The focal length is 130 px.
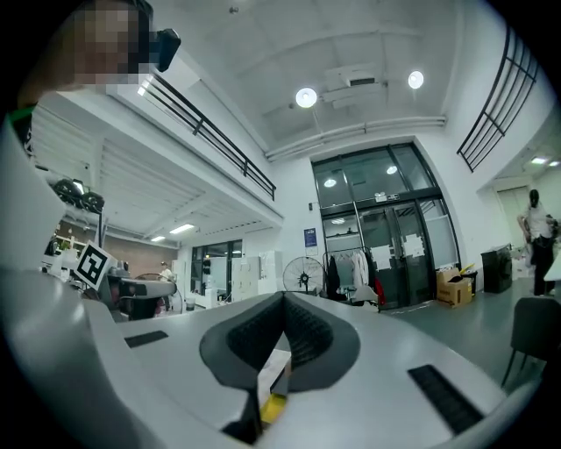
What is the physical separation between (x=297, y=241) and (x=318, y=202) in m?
1.098

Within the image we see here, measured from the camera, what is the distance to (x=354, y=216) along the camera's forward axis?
2.981 m

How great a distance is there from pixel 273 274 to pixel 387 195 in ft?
10.751

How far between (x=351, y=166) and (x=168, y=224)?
5.198m

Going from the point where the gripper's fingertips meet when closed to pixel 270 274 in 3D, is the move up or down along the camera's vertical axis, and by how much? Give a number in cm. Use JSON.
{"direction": "down", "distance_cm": 100.8}

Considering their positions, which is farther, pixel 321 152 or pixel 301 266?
pixel 321 152

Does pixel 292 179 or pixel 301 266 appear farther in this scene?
pixel 292 179

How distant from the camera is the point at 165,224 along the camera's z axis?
2.740 meters

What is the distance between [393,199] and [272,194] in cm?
308.4

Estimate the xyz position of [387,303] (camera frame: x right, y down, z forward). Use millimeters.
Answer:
(2228, 1713, 2201)

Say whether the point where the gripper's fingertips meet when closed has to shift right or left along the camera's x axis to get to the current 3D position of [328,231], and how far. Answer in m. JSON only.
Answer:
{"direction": "right", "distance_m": 1.069}

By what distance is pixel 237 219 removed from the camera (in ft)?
10.978

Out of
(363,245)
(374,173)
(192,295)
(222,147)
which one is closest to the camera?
(222,147)

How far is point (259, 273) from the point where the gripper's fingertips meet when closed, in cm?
300.7

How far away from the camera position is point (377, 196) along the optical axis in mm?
2783

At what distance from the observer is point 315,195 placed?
322.9 cm

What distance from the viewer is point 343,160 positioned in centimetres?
351.2

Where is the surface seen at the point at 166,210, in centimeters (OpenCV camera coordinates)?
(-275.2, -36.0, 243.3)

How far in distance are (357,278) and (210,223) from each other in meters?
3.798

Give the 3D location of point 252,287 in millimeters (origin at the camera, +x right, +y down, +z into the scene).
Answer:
(-725, 1391, 2772)

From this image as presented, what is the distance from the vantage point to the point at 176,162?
1165mm

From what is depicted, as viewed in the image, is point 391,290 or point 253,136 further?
point 253,136

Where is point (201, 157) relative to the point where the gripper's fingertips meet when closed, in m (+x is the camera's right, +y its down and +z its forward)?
(-1.081, -0.938, 1.324)

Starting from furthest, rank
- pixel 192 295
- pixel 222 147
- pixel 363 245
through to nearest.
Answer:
pixel 192 295
pixel 363 245
pixel 222 147

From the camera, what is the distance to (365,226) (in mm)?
2836

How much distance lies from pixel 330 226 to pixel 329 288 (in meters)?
1.465

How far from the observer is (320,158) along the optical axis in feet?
11.992
